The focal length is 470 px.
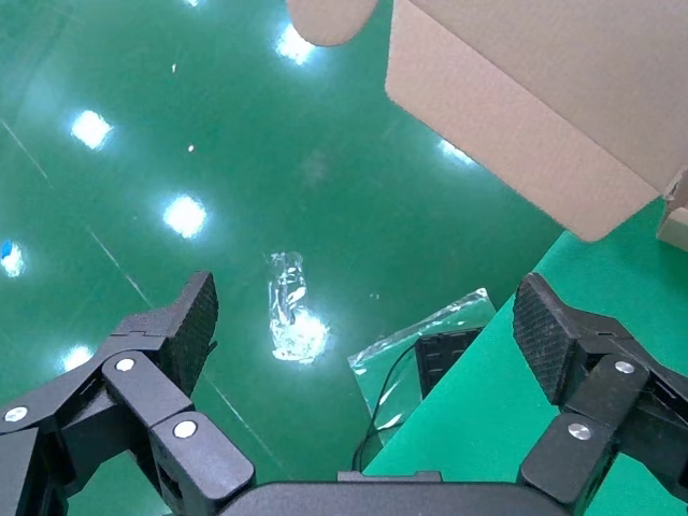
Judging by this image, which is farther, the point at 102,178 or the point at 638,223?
the point at 102,178

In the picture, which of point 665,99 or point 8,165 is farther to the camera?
point 8,165

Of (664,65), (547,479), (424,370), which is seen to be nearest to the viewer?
(547,479)

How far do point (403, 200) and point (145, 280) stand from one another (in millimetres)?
262

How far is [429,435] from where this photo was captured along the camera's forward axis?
1.029ft

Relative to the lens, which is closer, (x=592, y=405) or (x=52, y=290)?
(x=592, y=405)

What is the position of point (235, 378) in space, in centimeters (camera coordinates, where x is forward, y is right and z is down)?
(39.9, -9.3, 10.4)

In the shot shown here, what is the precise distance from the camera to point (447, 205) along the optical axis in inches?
14.28

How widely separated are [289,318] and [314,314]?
0.076 feet

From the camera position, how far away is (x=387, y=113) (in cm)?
40.0

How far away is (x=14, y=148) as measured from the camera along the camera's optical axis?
56.7 cm

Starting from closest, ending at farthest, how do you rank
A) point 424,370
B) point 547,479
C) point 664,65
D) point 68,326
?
point 547,479 → point 664,65 → point 424,370 → point 68,326

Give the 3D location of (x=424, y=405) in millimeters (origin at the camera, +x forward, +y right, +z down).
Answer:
(320, 55, 101)

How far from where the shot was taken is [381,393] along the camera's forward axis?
1.144 ft

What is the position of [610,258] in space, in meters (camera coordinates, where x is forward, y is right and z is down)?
(0.288, 0.164, 0.000)

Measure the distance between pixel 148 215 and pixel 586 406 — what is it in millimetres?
455

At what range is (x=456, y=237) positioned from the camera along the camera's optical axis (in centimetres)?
35.4

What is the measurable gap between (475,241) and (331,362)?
145 mm

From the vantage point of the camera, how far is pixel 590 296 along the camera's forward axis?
0.289 meters

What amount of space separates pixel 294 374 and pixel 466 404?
14.1cm

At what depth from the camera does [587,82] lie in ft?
0.731

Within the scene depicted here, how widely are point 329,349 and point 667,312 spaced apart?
0.745 ft

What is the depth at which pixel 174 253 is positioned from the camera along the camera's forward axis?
447 mm
